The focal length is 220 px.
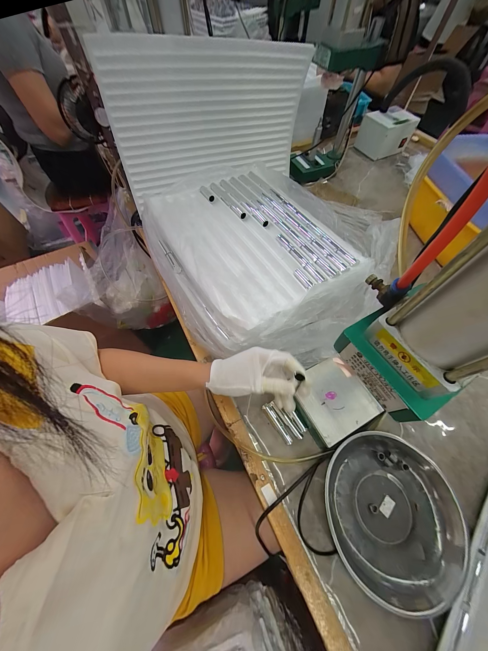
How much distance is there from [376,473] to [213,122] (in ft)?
2.804

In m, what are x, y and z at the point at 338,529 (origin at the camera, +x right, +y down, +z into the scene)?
(0.143, 0.307, 0.336)

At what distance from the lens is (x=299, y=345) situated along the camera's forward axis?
435mm

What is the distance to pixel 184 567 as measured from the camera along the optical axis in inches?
14.17

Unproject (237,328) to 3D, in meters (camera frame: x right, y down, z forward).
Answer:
(-0.011, 0.006, 0.376)

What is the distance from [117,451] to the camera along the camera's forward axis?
0.789 ft

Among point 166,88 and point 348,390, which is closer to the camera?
point 348,390

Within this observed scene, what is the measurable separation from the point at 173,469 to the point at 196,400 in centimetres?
21.6

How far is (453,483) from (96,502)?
0.525 meters

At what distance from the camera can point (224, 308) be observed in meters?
0.380

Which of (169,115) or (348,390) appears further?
(169,115)

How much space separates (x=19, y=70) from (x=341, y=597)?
1477 millimetres

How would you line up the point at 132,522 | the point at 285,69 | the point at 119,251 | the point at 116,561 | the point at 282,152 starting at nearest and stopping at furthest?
the point at 116,561, the point at 132,522, the point at 285,69, the point at 282,152, the point at 119,251

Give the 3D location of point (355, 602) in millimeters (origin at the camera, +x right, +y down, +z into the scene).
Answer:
(154, 382, 307)

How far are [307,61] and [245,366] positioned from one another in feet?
2.411

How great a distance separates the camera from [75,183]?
1045 mm

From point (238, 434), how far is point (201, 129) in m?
0.730

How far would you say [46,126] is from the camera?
0.787 m

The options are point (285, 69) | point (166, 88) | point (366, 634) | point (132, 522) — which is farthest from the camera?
point (285, 69)

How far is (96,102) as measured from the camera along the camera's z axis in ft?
1.777

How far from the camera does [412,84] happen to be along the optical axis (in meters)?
0.817

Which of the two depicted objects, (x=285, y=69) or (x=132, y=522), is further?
(x=285, y=69)

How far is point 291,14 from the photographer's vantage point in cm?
83.3
